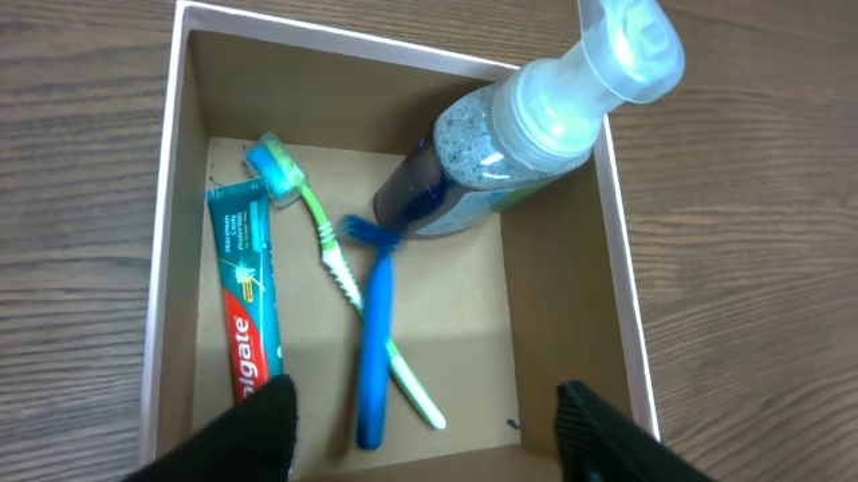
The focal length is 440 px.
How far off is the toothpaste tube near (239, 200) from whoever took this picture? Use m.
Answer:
0.224
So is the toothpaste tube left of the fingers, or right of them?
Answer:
left
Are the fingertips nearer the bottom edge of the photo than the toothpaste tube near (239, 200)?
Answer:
yes
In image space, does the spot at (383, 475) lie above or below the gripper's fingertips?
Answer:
below
